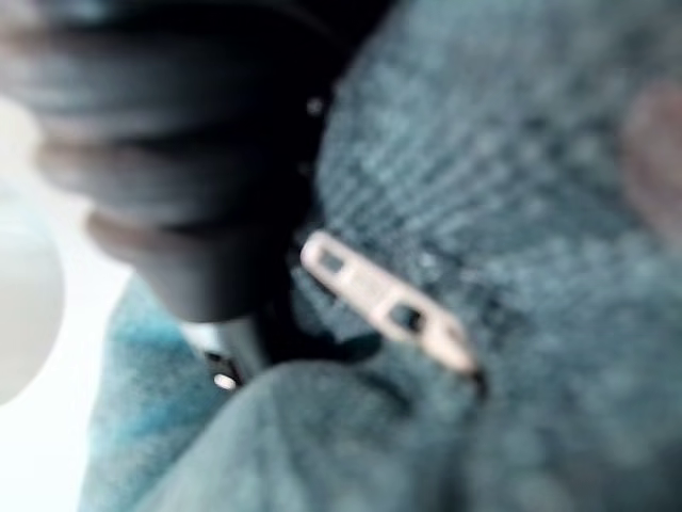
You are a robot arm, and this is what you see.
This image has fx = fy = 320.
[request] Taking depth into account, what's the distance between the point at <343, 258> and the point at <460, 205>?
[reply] 2.2 cm
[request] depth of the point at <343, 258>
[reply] 6.0 cm
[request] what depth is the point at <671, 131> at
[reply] 3.7 cm
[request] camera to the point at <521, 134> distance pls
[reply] 4.5 cm
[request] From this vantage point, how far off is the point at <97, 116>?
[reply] 4.5 cm
